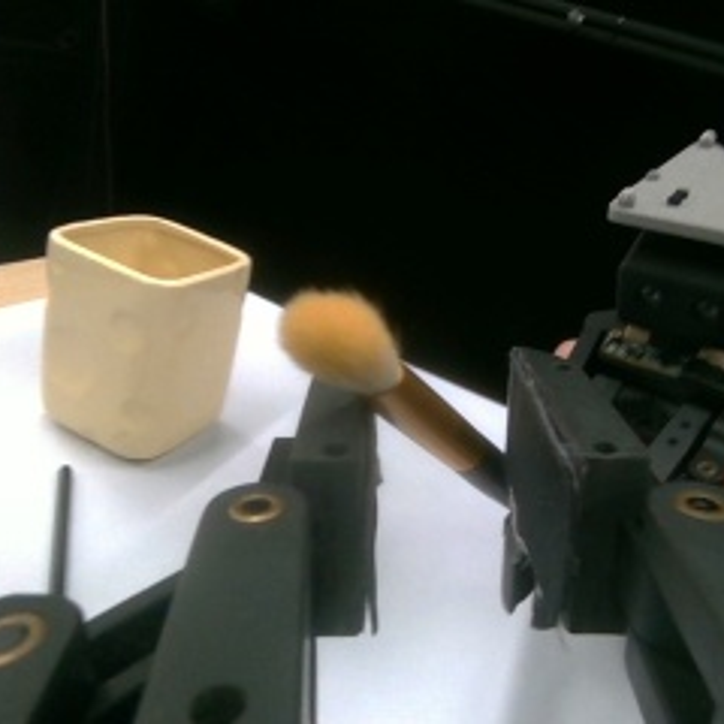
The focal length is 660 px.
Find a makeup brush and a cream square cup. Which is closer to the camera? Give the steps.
Makeup brush: at (390, 375), depth ≈ 9.3 cm
Cream square cup: at (140, 330), depth ≈ 31.6 cm
Compare the depths: 9.3 < 31.6
Closer to the camera: makeup brush
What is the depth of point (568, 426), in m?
0.080
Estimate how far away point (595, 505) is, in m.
0.074
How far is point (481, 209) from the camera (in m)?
1.044
